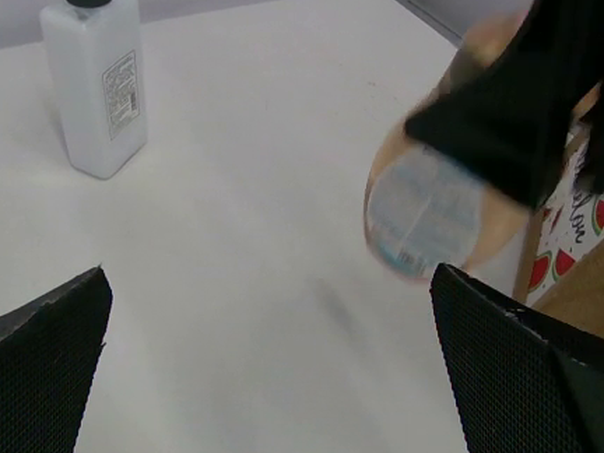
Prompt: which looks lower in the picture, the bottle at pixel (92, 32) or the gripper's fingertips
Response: the gripper's fingertips

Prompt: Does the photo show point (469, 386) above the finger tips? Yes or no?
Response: no

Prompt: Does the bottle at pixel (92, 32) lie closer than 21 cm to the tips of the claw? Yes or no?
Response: no

